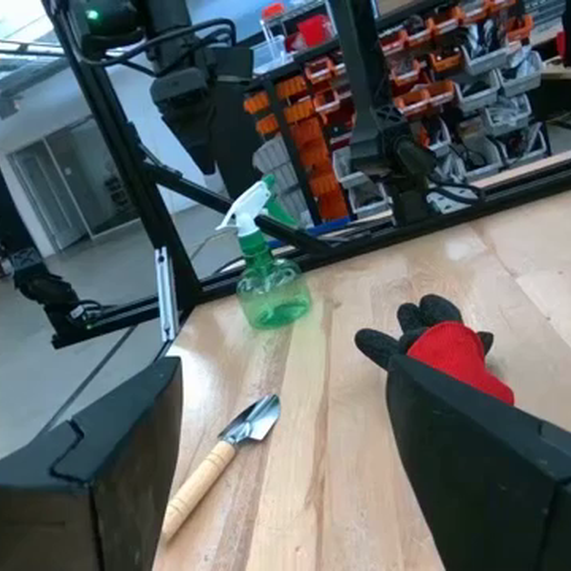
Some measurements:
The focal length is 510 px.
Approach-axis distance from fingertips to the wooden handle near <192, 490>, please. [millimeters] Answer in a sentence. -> The gripper's remaining advance to be level with the wooden handle near <192, 490> is 209 mm.
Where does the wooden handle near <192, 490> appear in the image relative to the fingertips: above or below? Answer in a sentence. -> The wooden handle near <192, 490> appears below the fingertips in the image.
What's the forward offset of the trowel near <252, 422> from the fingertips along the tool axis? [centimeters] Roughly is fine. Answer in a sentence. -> In the gripper's forward direction, the gap from the tips to the trowel near <252, 422> measures 28 cm.
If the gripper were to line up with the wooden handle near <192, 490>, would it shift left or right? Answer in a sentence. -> In the photo, the wooden handle near <192, 490> is found to the left of the gripper.
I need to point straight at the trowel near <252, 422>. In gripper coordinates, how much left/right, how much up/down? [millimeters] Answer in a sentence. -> In the gripper frame, pointing the fingers straight at the trowel near <252, 422> calls for a shift of 7 mm to the right and 212 mm down.
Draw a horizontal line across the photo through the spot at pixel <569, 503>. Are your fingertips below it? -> No.
